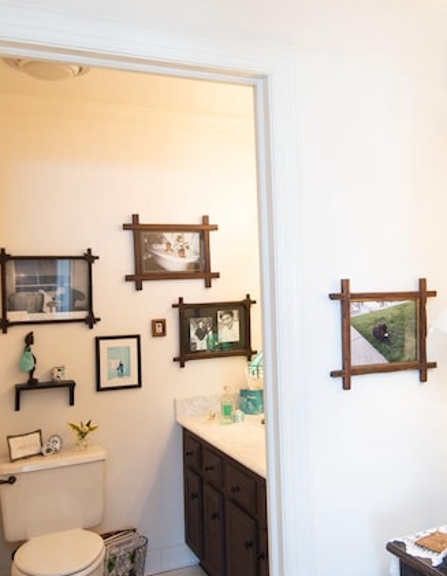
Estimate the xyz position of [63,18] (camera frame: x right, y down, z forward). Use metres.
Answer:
(-0.40, -0.68, 1.75)

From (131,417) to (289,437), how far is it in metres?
1.78

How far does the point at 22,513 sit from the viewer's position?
9.58 ft

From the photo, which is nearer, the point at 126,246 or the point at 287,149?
the point at 287,149

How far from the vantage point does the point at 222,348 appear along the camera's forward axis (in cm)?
363

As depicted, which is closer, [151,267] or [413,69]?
[413,69]

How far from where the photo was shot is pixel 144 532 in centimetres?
339

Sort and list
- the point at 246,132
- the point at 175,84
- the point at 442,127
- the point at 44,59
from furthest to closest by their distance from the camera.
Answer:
the point at 246,132 → the point at 175,84 → the point at 442,127 → the point at 44,59

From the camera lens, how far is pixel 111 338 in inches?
134

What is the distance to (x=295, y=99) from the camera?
6.35ft

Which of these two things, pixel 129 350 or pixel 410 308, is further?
pixel 129 350

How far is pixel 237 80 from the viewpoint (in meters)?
1.95

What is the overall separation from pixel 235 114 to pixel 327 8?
160cm

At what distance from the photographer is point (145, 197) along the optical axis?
3.53 metres

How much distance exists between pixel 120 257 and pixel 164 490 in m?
1.33

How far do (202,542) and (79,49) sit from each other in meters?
2.43

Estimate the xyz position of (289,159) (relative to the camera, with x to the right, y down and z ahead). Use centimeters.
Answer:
(20, -38, 190)

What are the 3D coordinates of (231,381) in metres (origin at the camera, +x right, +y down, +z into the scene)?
(0.05, 0.56, 3.63)

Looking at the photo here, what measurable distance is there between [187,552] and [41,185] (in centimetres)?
218

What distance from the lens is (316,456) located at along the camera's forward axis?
1.83 m

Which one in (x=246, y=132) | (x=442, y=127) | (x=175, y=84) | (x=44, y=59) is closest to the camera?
(x=44, y=59)

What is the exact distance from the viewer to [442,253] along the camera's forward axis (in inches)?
81.9

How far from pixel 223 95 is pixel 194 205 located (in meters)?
0.64
